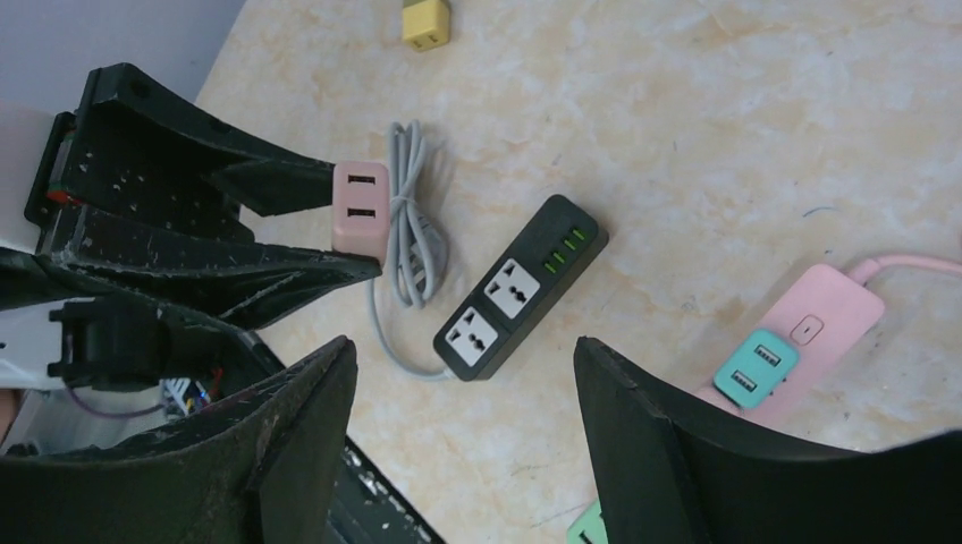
If you compare how far the pink power strip at (826, 312) and the plug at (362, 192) are from the gripper's fingertips, which one is closer?
The plug

Pretend the robot grabs the plug and brings it to the black power strip at (559, 243). Does the gripper carry it left or right in the frame?
Right

Tell me whether the black power strip at (559, 243) has to head closer to the camera or farther from the camera to reach the plug.
Closer

